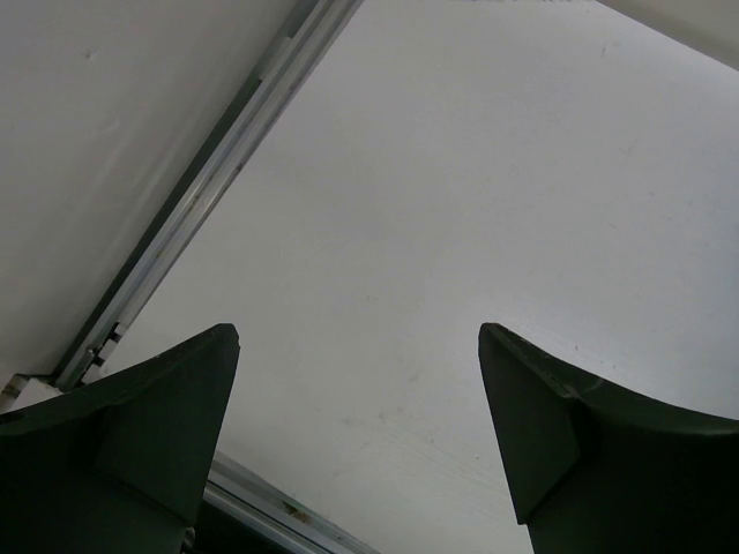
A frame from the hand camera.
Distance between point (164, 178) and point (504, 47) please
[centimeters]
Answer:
44.2 cm
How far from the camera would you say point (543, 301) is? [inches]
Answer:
19.1 in
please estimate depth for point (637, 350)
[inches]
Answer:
18.7 in
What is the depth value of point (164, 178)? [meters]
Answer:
0.527 m
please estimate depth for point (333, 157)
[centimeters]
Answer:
51.7 cm
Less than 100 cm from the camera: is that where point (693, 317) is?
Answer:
yes
